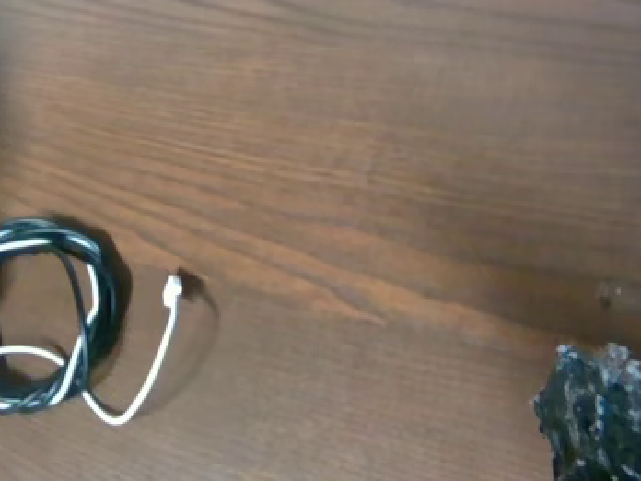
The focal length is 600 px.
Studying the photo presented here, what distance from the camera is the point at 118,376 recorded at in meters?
0.343

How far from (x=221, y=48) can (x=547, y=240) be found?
0.859 ft

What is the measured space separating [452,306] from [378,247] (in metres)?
0.052

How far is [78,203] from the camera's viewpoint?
400mm

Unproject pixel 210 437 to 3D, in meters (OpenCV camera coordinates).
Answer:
(-0.060, 0.106, 0.322)

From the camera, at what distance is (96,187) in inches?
15.87

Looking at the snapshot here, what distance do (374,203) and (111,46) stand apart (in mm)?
261

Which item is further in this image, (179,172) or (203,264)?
(179,172)

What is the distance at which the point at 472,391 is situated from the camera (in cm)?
31.5

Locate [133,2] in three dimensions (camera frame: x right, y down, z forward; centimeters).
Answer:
(-15.9, -20.2, 48.0)

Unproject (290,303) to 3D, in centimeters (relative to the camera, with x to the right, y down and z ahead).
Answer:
(-1.9, 3.6, 34.8)

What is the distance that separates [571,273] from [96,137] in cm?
32.2

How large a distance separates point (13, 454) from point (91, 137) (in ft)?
0.727

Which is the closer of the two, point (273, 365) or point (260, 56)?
point (273, 365)

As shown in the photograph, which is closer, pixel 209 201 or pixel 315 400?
pixel 315 400

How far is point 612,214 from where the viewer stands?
34.4 centimetres

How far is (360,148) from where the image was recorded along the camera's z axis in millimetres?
385

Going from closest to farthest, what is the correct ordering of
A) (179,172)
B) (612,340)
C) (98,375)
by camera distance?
1. (612,340)
2. (98,375)
3. (179,172)

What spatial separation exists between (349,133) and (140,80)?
0.172m

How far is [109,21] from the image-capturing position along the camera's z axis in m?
0.475

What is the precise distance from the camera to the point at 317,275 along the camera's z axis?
0.352 m

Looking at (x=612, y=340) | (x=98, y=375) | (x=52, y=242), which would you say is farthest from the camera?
(x=52, y=242)

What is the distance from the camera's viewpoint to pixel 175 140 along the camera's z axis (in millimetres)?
410
